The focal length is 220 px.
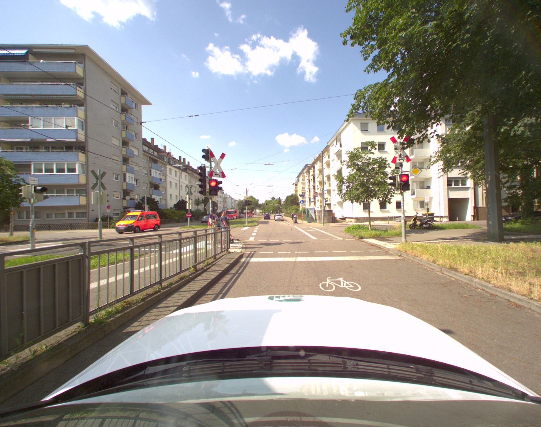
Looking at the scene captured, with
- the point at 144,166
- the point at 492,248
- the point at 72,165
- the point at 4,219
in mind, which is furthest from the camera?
the point at 144,166

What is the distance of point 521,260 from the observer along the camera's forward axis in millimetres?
5018

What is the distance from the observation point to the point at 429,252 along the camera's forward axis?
6.40 m

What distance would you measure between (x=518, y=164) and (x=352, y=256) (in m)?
17.8

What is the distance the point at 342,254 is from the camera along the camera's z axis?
7.57m

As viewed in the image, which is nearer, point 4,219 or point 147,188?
point 4,219

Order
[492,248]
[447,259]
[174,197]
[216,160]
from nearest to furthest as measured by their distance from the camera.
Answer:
1. [447,259]
2. [492,248]
3. [216,160]
4. [174,197]

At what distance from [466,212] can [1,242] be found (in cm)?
4657

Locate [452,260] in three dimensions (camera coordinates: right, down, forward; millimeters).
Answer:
(4637, 1178, 5388)

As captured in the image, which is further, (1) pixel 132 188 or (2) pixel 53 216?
(1) pixel 132 188

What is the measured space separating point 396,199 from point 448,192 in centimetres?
599

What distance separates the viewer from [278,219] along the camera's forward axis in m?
46.8

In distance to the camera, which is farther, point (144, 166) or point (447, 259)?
point (144, 166)

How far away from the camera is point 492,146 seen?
825 centimetres

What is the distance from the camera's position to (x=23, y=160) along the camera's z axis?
2865 cm

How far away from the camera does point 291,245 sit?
10.3m

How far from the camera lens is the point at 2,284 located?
17.8ft

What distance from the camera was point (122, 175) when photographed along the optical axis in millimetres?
36431

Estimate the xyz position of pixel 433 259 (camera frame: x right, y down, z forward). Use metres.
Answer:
(4.47, 1.24, 5.84)

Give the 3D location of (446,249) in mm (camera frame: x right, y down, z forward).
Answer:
(5214, 1054, 6255)

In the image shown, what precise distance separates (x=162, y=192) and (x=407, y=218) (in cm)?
4966

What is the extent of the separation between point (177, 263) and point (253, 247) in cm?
528

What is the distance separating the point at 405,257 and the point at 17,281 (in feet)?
33.9
